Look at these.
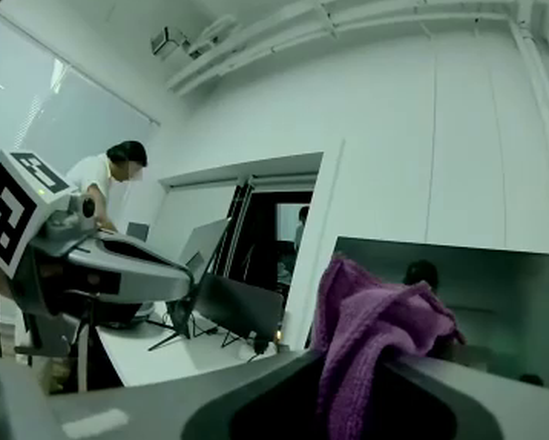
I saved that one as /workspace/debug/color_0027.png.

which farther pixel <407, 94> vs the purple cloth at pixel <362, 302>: pixel <407, 94>
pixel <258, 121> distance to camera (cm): 184
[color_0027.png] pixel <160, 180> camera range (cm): 275
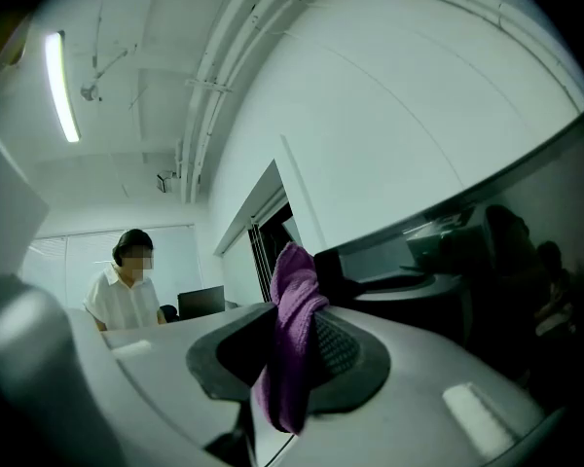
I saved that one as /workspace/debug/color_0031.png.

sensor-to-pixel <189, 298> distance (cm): 31
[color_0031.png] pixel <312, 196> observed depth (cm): 60
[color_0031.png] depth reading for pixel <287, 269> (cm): 11
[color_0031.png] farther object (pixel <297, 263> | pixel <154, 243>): pixel <154, 243>
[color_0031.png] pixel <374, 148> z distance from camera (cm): 39
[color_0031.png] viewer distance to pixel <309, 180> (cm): 61
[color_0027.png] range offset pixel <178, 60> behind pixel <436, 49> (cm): 153
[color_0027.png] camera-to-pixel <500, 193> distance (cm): 62
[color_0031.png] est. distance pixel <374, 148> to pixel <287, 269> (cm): 48
